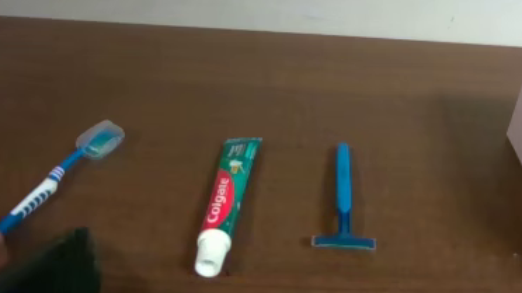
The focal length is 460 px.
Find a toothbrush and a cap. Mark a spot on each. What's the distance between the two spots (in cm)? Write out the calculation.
Toothbrush: at (101, 138), depth ≈ 38.4 cm
Cap: at (213, 241), depth ≈ 28.4 cm
Offset in the image plane ≈ 13.1 cm
Depth offset = 38.4 - 28.4 = 10.0 cm
Total distance = √(offset in the image plane² + depth offset²) = √(13.1² + 10.0²) = 16.5 cm
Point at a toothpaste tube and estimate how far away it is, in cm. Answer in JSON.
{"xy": [242, 149], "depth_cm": 37.8}
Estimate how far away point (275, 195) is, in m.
0.351
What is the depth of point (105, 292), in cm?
27.1
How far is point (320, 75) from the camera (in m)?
0.529
